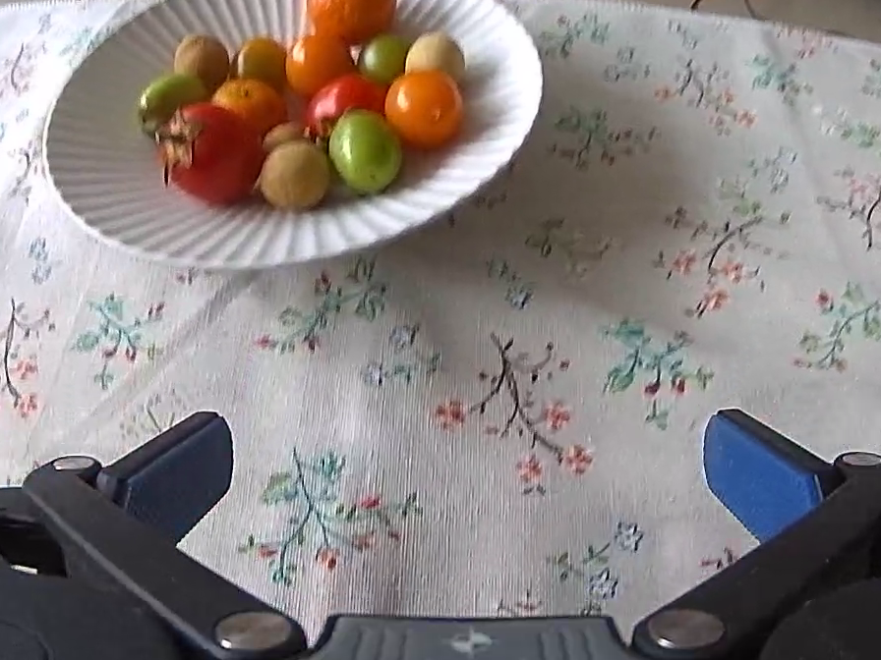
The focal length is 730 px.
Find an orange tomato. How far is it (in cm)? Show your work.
Location: (422, 100)
Edges: (385, 116), (462, 103)
Size in pixels = sqrt((462 - 385)**2 + (116 - 103)**2) = 78 px
Physical size ~ 2.9 cm
Depth = focal length * physical size / size in pixels = 730 * 2.9 / 78 = 27.1 cm
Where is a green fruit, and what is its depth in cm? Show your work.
Location: (367, 153)
Edges: (336, 169), (393, 131)
Size in pixels = sqrt((393 - 336)**2 + (169 - 131)**2) = 69 px
Physical size ~ 2.4 cm
Depth = focal length * physical size / size in pixels = 730 * 2.4 / 69 = 25.4 cm
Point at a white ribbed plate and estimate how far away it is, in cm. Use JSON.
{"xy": [105, 171], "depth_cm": 25.9}
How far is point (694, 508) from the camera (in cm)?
21.5
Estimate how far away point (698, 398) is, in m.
0.240
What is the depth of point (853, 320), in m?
0.262
